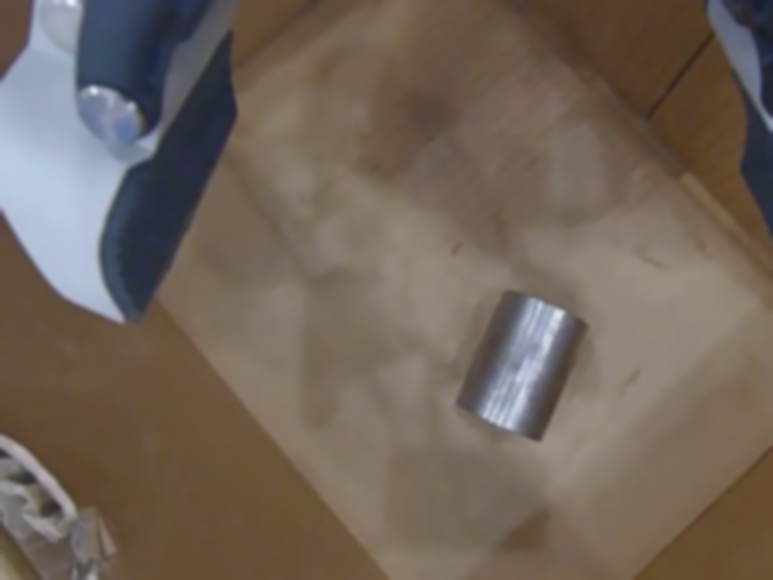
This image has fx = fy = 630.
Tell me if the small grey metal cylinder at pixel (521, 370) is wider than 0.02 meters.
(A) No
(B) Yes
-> (B) Yes
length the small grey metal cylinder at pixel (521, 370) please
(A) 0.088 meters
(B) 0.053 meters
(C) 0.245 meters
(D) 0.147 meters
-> (B) 0.053 meters
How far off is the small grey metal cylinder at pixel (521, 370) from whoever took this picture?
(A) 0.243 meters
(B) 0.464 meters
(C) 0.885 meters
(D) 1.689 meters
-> (A) 0.243 meters
